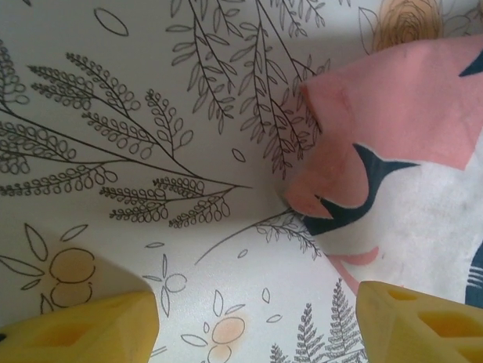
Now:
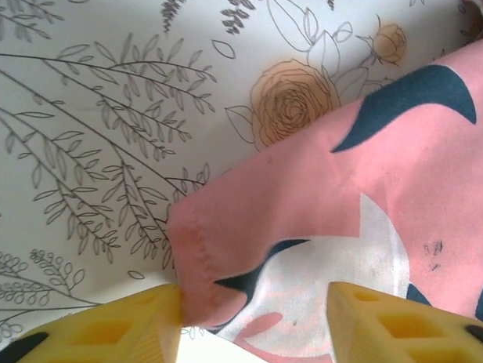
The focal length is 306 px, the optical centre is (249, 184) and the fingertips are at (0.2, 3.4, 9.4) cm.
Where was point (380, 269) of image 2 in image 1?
[472, 204]
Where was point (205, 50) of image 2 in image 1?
out of view
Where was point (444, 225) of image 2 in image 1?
out of view
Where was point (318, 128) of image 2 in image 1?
[447, 46]
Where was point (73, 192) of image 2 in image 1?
[206, 37]
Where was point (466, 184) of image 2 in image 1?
out of view
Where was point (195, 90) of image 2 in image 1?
out of view
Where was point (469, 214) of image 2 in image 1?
out of view
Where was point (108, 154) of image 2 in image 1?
[250, 8]
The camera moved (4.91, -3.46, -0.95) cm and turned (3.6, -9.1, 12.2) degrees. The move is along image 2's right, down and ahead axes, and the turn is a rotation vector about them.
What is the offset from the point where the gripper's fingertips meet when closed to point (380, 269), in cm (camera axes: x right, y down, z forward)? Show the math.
Same point in image 1: (472, 204)
Lens distortion: small
Without the rotation = (472, 204) rotated by (-3.6, 9.1, -12.2) degrees = (558, 167)
Parallax in x = 558 - 380 = 178 px
Pixels from centre = 558 - 249 = 309 px
Depth = (focal length × move right - pixels from centre × move ahead) / parallax = (306 × 4.91 - 309 × (-0.95)) / 178 = (1502.46 - (-293.55)) / 178 = 1796.01 / 178 = 10.1 cm
Right of the camera = (x - centre x) × depth / focal length = (380 - 249) × 10.1 / 306 = 4.3 cm
Down from the camera = (y - centre y) × depth / focal length = (269 - 184) × 10.1 / 306 = 2.8 cm
From the fingertips = (right, down, depth) - fingertips = (4.3, 2.8, 10.1) - (0.2, 3.4, 9.4) = (4.1, -0.6, 0.7) cm
Would the fingertips close on that exact spot? maybe
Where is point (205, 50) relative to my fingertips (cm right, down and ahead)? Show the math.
Same point in image 1: out of view, so can't triangulate
Depth by eye ≈ 10.5 cm
Right of the camera = (x - centre x) × depth / focal length = (205 - 249) × 10.5 / 306 = -1.5 cm
Down from the camera = (y - centre y) × depth / focal length = (50 - 184) × 10.5 / 306 = -4.6 cm
From the fingertips = (right, down, depth) - fingertips = (-1.5, -4.6, 10.5) - (0.2, 3.4, 9.4) = (-1.7, -8.0, 1.1) cm
Would the fingertips close on that exact spot? no
